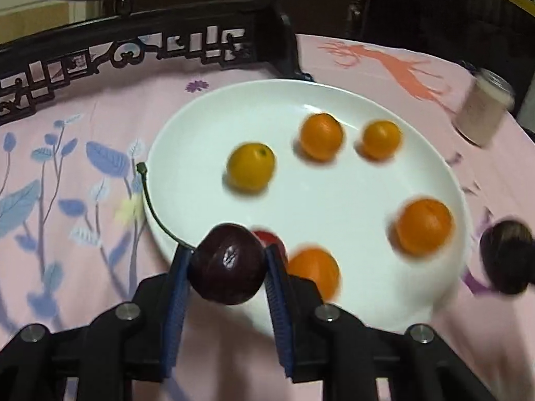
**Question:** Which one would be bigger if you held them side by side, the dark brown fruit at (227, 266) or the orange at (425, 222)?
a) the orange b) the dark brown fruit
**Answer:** a

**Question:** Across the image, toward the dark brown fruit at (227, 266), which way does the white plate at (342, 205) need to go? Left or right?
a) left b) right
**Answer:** a

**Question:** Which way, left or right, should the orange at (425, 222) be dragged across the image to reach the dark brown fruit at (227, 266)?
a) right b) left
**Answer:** b

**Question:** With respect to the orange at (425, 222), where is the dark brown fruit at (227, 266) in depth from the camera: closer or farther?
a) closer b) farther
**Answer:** a

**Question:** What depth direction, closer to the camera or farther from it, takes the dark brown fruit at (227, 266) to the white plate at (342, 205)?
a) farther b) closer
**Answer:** a

